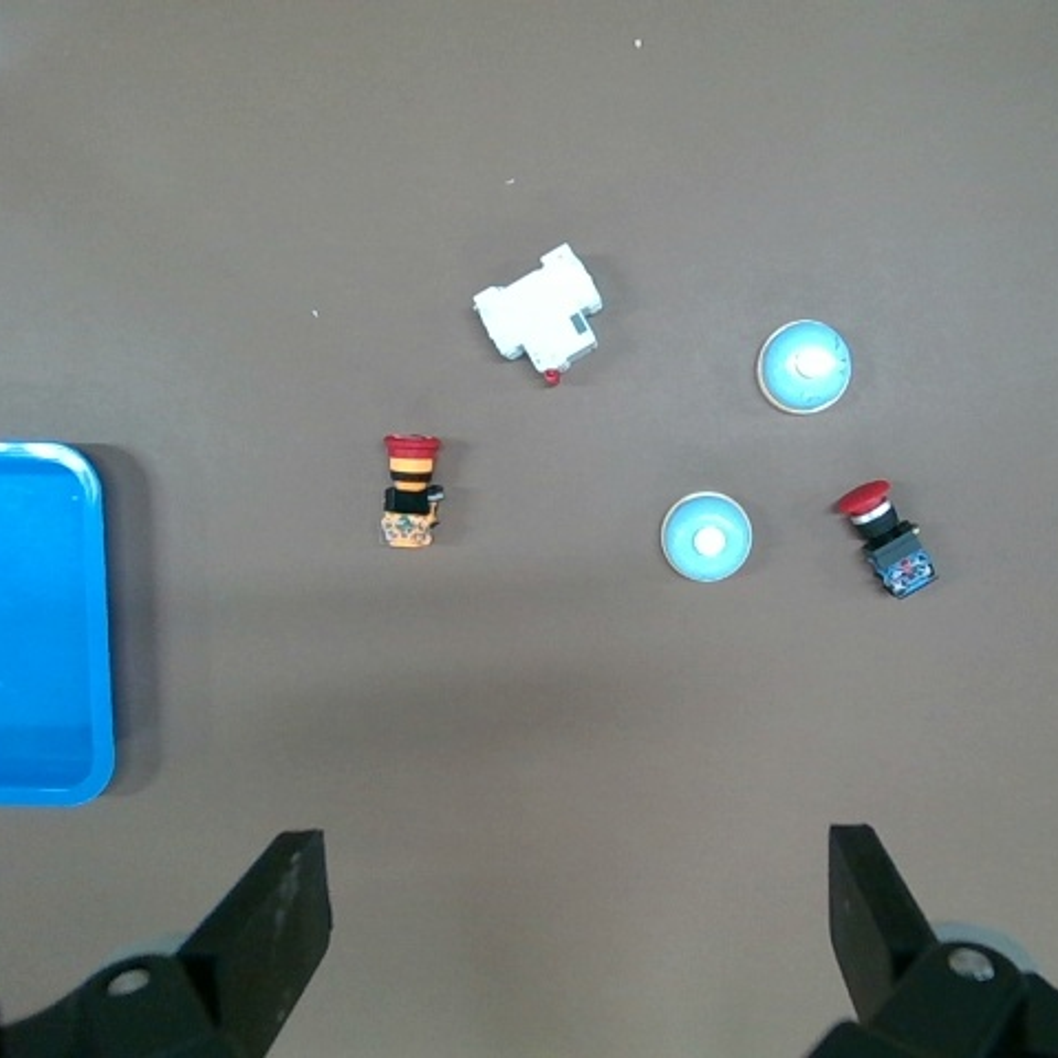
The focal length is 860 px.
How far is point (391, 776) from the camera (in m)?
0.64
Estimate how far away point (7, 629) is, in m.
0.63
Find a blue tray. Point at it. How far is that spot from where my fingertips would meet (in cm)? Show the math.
Where the fingertips would meet: pixel (577, 843), depth: about 16.4 cm
Blue tray: pixel (18, 704), depth: about 63.5 cm
Forward = object depth - fingertip depth = 63.5 - 16.4 = 47.1 cm
Right of the fingertips: about -45.1 cm
Down from the fingertips: about 6.9 cm
Total distance = sqrt(forward^2 + right^2 + down^2) = sqrt(47.1^2 + (-45.1)^2 + 6.9^2) = 65.6 cm
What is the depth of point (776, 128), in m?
0.59
